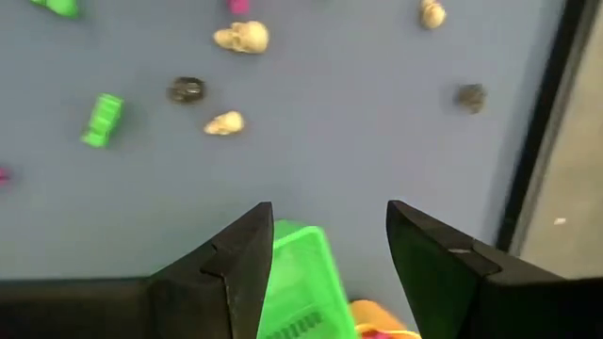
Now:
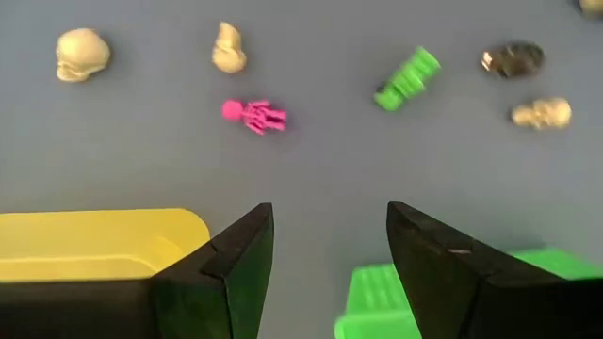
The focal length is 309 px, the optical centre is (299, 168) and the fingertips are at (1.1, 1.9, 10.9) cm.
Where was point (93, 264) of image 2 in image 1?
out of view
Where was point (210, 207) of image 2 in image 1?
out of view
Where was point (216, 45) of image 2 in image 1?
out of view
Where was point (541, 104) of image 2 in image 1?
[216, 117]
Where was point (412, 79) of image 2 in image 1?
[100, 121]
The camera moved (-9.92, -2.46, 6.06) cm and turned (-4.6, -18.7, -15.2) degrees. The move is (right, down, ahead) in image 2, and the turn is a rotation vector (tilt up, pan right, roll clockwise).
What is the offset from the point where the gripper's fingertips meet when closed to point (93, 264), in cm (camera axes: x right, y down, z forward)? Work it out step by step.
Match in image 1: out of view, so can't triangulate
Depth by eye: about 13.8 cm
Right of the camera = (x - centre x) * depth / focal length = (93 - 299) * 13.8 / 309 = -9.2 cm
Down from the camera = (y - centre y) * depth / focal length = (264 - 168) * 13.8 / 309 = 4.3 cm
From the fingertips = (right, down, depth) - fingertips = (-9.2, 4.3, 13.8) - (1.1, 1.9, 10.9) = (-10.3, 2.4, 2.9) cm
Between the fingers? no
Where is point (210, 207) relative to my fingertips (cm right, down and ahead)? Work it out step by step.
Match in image 1: out of view, so can't triangulate
Depth by eye: about 19.8 cm
Right of the camera = (x - centre x) * depth / focal length = (210 - 299) * 19.8 / 309 = -5.7 cm
Down from the camera = (y - centre y) * depth / focal length = (207 - 168) * 19.8 / 309 = 2.5 cm
From the fingertips = (right, down, depth) - fingertips = (-5.7, 2.5, 19.8) - (1.1, 1.9, 10.9) = (-6.8, 0.6, 8.9) cm
Between the fingers? no
